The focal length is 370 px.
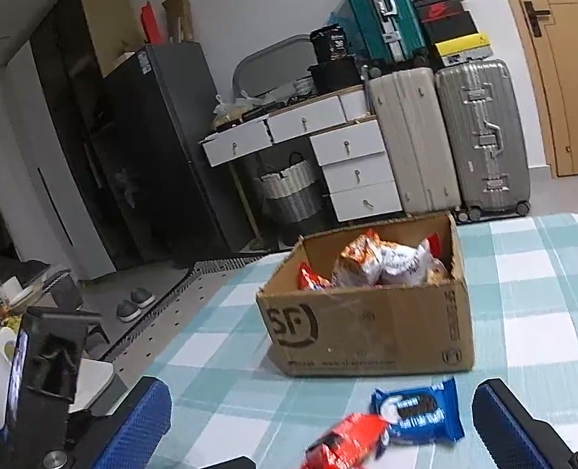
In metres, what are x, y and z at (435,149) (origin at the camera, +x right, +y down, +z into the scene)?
(0.666, -0.409, 1.581)

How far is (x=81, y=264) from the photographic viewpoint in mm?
3112

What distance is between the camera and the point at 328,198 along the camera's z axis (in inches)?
79.26

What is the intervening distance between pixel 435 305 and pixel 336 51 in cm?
164.3

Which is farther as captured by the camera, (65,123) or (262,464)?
(65,123)

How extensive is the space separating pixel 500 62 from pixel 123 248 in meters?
2.898

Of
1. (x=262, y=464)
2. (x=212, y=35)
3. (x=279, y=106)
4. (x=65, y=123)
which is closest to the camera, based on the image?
(x=262, y=464)

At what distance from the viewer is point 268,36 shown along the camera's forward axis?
209.6 centimetres

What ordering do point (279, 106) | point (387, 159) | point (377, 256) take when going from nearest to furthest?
point (377, 256) → point (387, 159) → point (279, 106)

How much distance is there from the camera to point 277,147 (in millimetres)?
2331

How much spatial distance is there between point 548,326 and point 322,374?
0.249m

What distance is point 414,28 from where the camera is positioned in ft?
4.723

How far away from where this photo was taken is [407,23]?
1438mm

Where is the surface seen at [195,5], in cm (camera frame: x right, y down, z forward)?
(-68.2, -161.8, 216.1)

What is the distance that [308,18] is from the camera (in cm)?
196.7

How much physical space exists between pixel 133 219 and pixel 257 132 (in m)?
1.321

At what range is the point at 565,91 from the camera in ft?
5.180

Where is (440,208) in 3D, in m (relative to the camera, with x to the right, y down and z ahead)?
(0.735, -0.139, 1.689)

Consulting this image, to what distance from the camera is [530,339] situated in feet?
0.970

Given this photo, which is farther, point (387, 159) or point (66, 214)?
point (66, 214)

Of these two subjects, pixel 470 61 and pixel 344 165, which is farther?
pixel 344 165

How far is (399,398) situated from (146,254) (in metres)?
2.752

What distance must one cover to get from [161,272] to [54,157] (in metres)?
1.479
